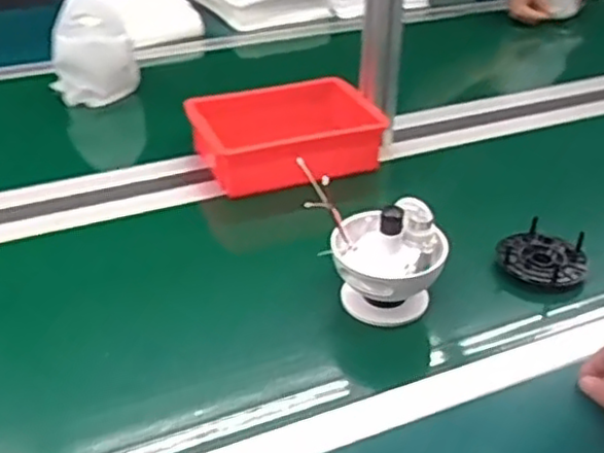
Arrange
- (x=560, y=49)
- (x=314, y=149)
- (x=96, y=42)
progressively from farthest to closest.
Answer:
(x=560, y=49)
(x=96, y=42)
(x=314, y=149)

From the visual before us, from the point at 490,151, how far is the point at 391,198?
165mm

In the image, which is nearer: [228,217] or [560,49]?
[228,217]

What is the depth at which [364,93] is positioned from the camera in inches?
40.91

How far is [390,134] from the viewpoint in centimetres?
111.5

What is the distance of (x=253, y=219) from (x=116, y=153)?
1.208ft

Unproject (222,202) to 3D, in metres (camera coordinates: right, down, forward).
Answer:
(-0.107, -0.031, 0.991)

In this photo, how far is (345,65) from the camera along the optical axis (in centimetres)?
164.9

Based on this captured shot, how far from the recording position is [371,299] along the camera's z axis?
749 mm

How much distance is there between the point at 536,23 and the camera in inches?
62.41

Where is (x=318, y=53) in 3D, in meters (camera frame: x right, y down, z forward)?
(0.037, -0.370, 1.602)

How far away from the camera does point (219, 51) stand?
148.4 cm

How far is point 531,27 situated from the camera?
5.213 ft

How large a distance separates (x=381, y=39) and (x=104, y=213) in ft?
1.425

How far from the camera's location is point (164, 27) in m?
1.441

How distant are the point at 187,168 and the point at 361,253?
380mm

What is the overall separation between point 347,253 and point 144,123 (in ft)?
2.069

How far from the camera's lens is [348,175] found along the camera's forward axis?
1033mm

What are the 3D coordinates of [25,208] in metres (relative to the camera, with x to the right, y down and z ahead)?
(-0.347, -0.021, 0.924)

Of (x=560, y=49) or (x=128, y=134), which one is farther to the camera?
(x=560, y=49)

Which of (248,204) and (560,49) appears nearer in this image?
(248,204)

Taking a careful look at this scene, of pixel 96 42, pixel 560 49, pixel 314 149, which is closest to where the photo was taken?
pixel 314 149

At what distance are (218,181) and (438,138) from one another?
365 millimetres
